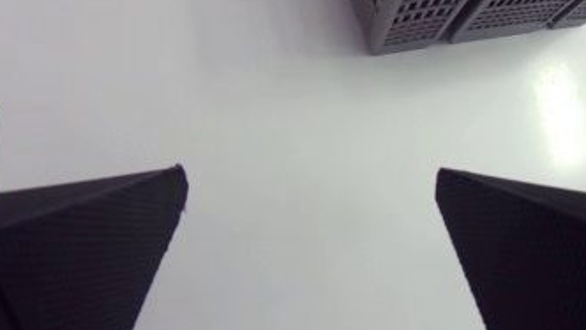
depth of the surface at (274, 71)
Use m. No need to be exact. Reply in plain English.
From where the picture was taken, the surface at (274, 71) is about 0.27 metres away.
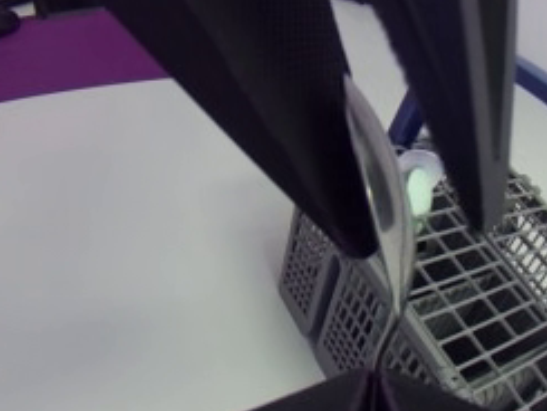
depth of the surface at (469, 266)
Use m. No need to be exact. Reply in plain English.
From where the picture was taken, the surface at (469, 266) is about 0.26 metres away.
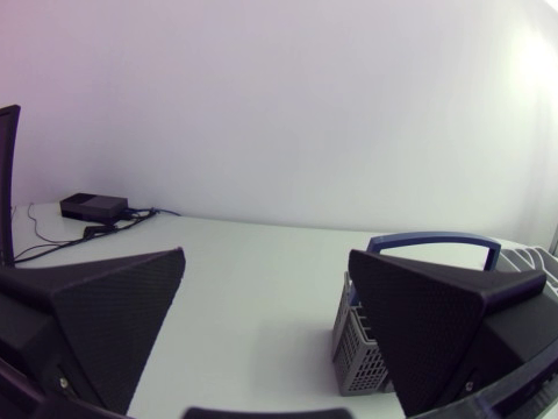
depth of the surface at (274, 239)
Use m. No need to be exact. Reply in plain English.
From where the picture was taken, the surface at (274, 239) is about 0.74 metres away.
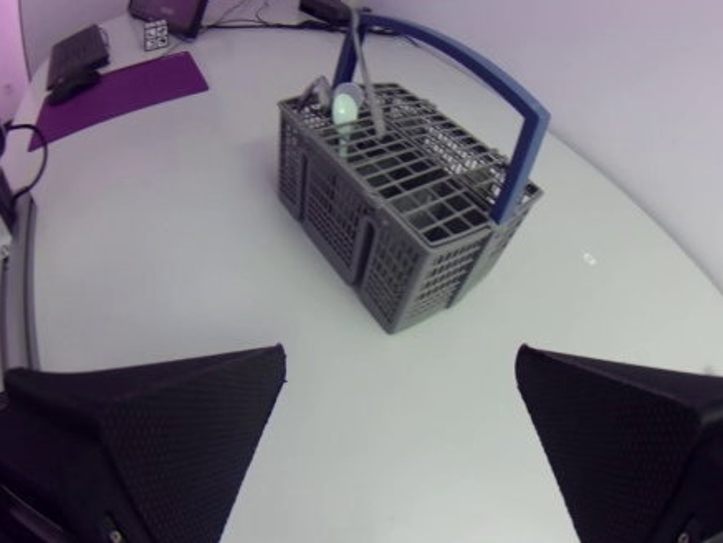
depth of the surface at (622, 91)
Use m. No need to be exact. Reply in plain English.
From where the picture was taken, the surface at (622, 91) is about 0.51 metres away.
